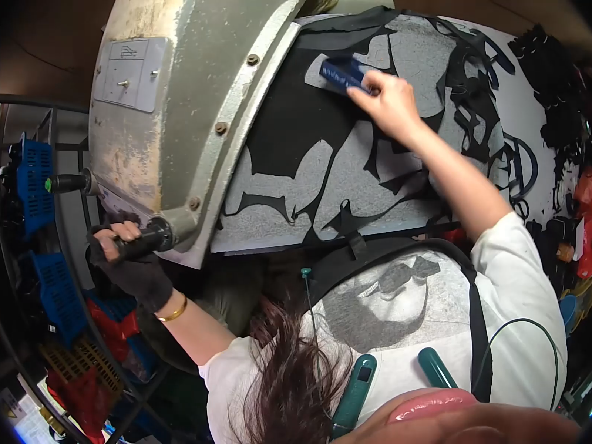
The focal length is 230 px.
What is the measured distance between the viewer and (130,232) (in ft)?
0.81

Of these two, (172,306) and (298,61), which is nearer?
(172,306)

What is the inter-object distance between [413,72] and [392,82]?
0.624 ft

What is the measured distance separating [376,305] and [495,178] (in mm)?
441

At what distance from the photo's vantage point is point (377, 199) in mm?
409

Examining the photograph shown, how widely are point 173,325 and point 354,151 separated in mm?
431

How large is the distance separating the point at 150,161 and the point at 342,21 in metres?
0.45

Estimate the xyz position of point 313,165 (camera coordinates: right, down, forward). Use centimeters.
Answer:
(3.2, -10.5, 41.1)

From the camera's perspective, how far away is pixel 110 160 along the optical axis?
0.29m

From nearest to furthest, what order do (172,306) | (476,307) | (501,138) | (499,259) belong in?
(476,307)
(499,259)
(172,306)
(501,138)

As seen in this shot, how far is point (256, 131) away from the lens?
1.345 ft

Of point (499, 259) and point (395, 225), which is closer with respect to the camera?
point (499, 259)

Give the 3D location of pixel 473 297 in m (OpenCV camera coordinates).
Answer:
(0.181, 0.078, 0.172)

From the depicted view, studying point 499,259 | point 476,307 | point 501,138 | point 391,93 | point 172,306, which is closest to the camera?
point 476,307

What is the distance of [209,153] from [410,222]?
389 mm

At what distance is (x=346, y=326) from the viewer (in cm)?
21.5

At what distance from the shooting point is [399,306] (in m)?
0.20

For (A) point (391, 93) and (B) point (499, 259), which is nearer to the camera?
(B) point (499, 259)

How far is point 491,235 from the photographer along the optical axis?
221 millimetres

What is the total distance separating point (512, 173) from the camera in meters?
0.49

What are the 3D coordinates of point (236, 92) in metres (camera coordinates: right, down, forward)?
(-0.097, -0.211, 0.319)

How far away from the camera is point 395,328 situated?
0.18 m

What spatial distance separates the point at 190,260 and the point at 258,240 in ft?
0.48
